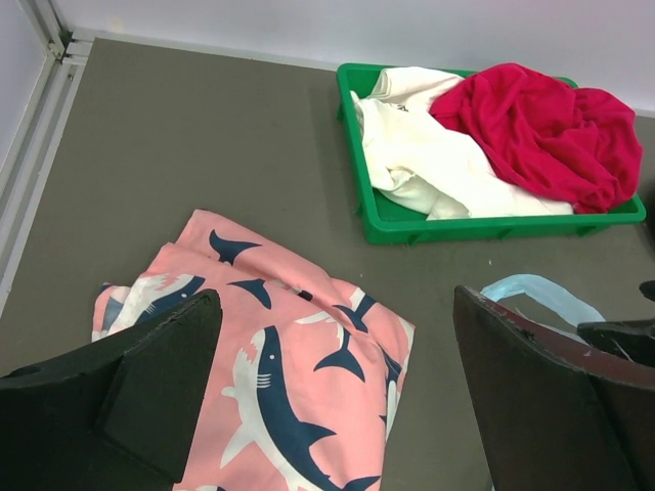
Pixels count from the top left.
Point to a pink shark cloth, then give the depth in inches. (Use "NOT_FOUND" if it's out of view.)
(277, 358), 13 inches
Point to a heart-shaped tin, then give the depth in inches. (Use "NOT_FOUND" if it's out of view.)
NOT_FOUND
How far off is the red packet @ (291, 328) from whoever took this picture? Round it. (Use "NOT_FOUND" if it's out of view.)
NOT_FOUND
